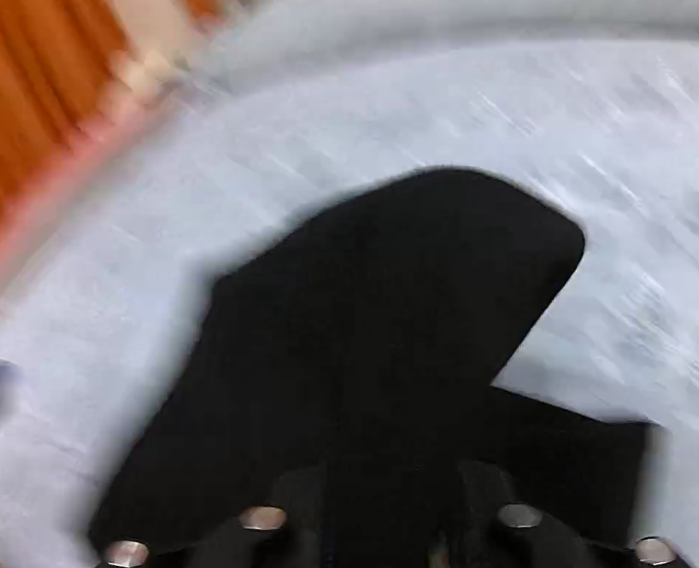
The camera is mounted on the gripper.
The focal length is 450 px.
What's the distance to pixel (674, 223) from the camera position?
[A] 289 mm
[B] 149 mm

[A] 289 mm

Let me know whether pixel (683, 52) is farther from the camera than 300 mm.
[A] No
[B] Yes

[B] Yes

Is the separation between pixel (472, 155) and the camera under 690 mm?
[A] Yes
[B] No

[A] Yes

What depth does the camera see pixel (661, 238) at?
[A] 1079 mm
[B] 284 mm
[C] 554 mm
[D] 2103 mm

[B] 284 mm

